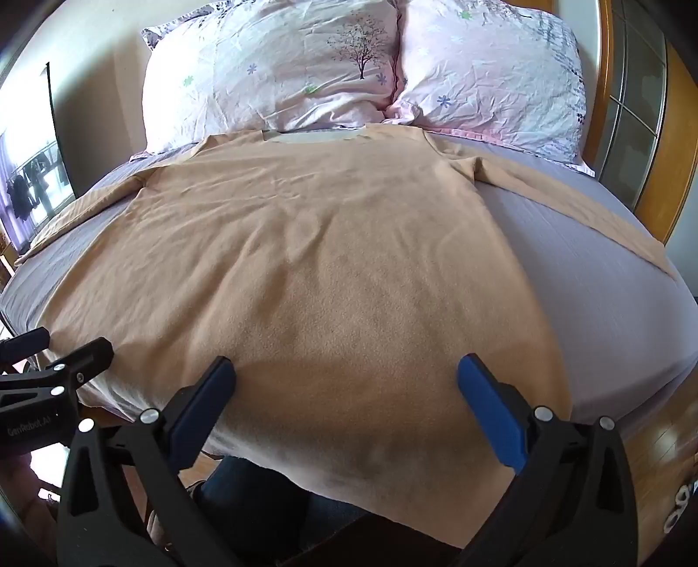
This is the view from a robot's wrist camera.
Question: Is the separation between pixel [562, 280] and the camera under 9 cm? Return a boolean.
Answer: False

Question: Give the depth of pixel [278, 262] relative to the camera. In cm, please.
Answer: Looks like 16.8 cm.

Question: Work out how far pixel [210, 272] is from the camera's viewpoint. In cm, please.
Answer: That's 16.2 cm.

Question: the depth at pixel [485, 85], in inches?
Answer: Around 13.2 in.

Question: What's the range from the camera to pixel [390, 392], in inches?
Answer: Somewhere near 4.3 in.

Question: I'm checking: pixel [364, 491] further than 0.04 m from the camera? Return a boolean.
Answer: True

